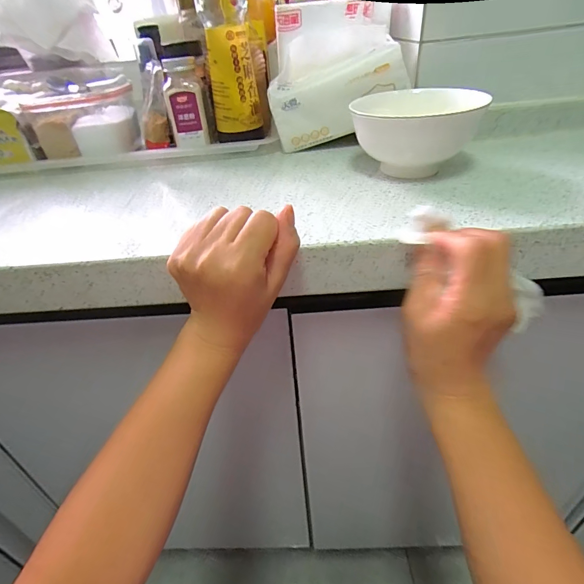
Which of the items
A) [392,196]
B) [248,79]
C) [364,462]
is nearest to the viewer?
[392,196]

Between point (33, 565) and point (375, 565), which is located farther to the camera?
point (375, 565)

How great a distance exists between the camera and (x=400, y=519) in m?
0.730

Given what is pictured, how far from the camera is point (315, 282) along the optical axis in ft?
0.999

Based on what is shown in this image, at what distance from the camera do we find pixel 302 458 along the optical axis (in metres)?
0.524

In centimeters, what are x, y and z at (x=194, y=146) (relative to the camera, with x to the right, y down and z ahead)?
(-13.5, -20.1, 49.3)

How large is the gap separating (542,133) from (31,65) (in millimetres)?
932

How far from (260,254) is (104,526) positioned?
20.4cm

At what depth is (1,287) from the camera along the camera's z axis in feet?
0.993

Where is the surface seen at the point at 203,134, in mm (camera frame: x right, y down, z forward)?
(-122, -216, 489)

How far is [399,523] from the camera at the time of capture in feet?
2.404

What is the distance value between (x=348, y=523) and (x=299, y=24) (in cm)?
82.1

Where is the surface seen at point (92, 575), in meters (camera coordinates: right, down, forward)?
(-0.124, 0.175, 0.229)

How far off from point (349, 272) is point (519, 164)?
0.772ft

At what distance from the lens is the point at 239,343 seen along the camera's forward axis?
281mm

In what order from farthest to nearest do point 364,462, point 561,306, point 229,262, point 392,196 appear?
1. point 364,462
2. point 561,306
3. point 392,196
4. point 229,262

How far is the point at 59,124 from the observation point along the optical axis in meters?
0.461

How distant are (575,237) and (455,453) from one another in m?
0.184

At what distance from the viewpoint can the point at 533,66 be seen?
1.964ft

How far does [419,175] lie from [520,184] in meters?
0.088

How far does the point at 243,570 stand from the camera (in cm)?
79.0

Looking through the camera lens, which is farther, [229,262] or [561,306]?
[561,306]
